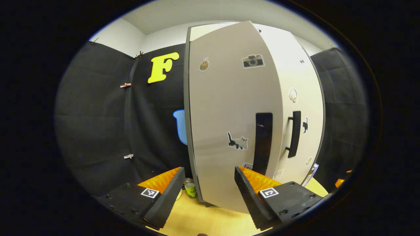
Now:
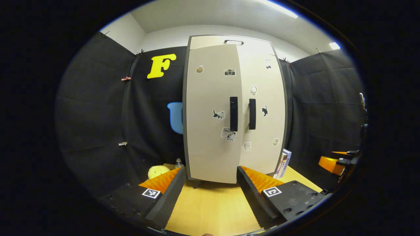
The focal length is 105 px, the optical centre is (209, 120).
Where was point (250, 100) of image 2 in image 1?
[294, 113]
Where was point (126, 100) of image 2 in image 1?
[127, 108]
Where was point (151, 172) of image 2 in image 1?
hidden
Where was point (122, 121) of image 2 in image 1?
[125, 132]
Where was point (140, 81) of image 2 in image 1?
[141, 87]
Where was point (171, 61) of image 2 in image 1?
[173, 61]
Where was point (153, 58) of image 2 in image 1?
[153, 59]
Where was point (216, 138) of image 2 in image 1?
hidden
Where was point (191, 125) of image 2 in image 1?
[200, 151]
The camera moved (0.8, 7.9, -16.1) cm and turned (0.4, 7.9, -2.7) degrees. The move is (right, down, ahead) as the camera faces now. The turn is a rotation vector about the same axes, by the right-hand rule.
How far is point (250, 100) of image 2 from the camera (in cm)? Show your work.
Same point in image 1: (294, 113)
Lens distortion: too large to triangulate
Depth ≈ 38.1 cm
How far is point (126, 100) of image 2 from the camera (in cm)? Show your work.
Same point in image 1: (127, 108)
Lens distortion: too large to triangulate
Depth ≈ 79.0 cm
